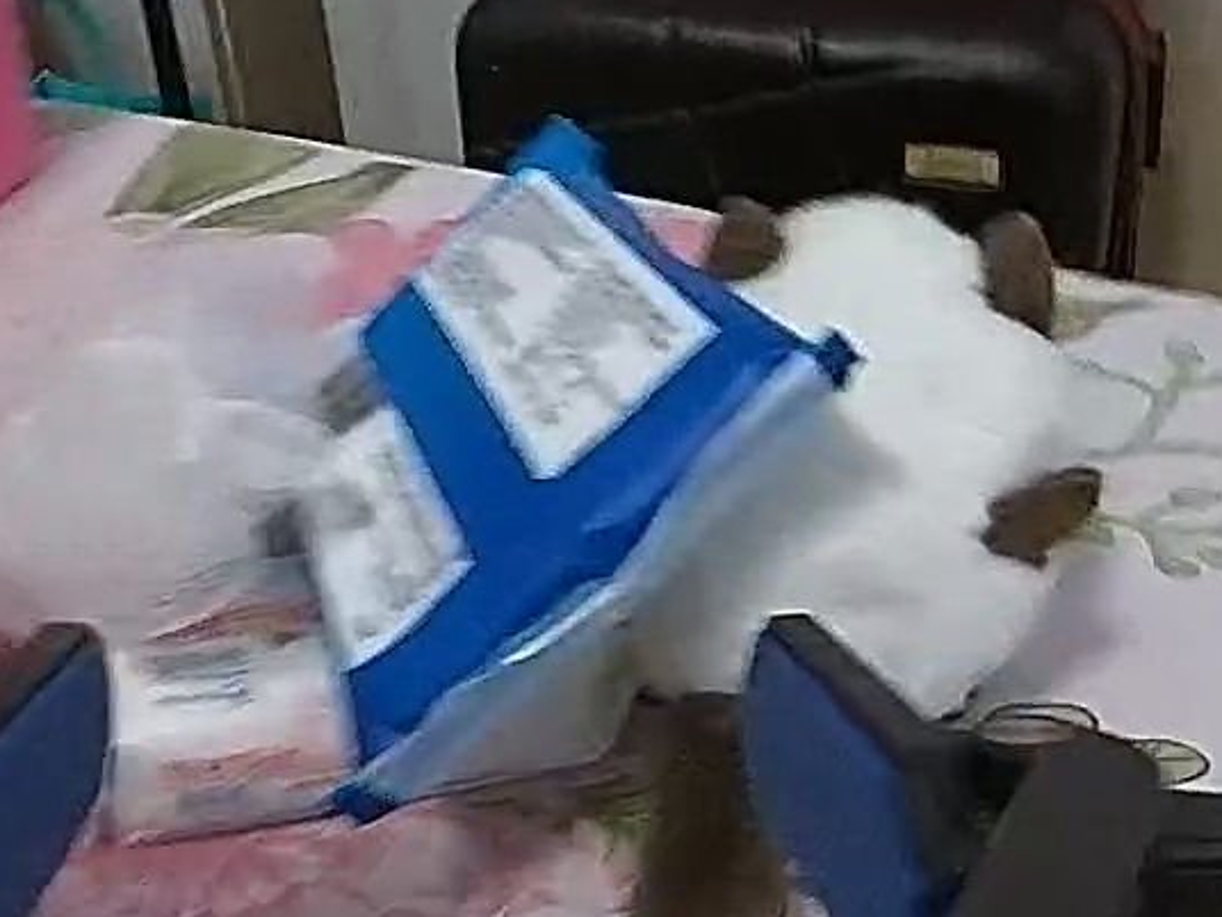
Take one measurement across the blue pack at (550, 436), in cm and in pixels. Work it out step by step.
Actual size ~ 8.0 cm
Opposite edges: (354, 738), (669, 254)
Apparent size = sqrt((669 - 354)**2 + (738 - 254)**2) = 577 px
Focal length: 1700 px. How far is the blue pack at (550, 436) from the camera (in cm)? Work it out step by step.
Distance = focal length * actual size / apparent size = 1700 * 8.0 / 577 = 23.6 cm
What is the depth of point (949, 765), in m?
0.100
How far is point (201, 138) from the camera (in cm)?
45.9
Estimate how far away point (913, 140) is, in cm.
79.8
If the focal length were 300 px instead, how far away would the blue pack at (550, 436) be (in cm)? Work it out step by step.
Distance = focal length * actual size / apparent size = 300 * 8.0 / 577 = 4.2 cm
